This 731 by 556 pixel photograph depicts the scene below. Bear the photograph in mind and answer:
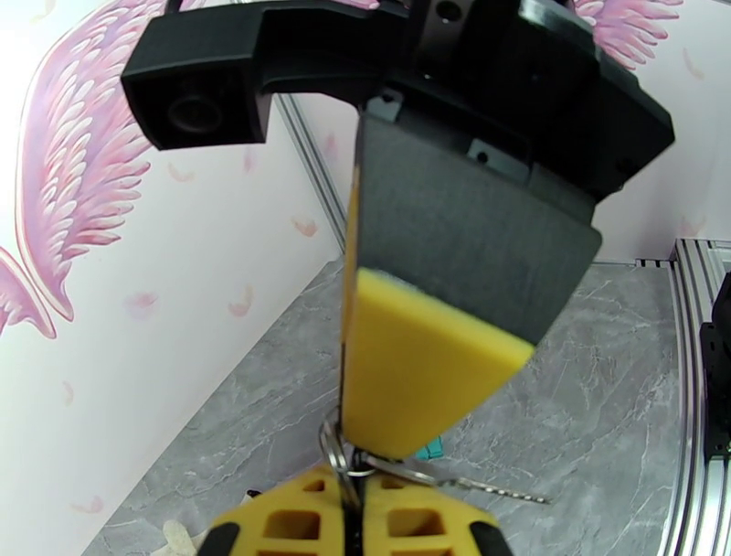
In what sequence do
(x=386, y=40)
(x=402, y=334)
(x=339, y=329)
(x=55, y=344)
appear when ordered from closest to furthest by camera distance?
(x=402, y=334), (x=386, y=40), (x=55, y=344), (x=339, y=329)

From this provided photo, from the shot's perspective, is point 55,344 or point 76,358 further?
point 76,358

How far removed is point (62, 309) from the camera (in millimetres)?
442

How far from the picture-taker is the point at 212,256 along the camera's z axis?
662mm

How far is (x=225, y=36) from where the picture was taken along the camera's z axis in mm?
79

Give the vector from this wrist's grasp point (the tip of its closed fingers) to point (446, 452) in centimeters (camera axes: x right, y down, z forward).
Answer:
(9.7, 13.8, 30.4)

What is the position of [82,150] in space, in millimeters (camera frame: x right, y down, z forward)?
(-435, -215, 451)

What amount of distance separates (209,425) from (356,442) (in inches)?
23.06

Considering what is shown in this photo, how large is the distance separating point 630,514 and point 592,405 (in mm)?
146

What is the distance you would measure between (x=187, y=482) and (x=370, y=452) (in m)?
0.541

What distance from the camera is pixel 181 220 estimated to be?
60.9 cm

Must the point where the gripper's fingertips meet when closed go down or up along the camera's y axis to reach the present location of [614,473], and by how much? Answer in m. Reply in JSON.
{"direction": "down", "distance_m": 0.139}

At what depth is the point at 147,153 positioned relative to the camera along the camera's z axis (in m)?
0.546

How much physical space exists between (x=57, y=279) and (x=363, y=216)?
583 millimetres

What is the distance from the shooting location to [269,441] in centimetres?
50.2

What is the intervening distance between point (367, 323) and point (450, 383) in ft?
0.062

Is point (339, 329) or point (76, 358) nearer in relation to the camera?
point (76, 358)

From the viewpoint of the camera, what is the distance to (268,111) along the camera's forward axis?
0.358 ft

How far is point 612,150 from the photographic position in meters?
0.067

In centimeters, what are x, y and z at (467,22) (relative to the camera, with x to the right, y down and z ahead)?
(2.4, -5.9, 6.7)

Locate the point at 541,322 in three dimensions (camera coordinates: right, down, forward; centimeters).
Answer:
(3.5, 0.7, 6.7)

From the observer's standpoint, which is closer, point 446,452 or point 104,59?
point 446,452

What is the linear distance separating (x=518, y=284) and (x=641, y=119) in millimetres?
47

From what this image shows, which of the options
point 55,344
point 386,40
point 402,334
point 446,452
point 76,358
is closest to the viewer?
point 402,334

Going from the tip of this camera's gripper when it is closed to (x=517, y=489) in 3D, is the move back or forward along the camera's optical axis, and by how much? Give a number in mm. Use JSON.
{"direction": "forward", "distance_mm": 230}

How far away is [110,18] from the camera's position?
0.426m

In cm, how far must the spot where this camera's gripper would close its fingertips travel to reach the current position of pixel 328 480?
1.6
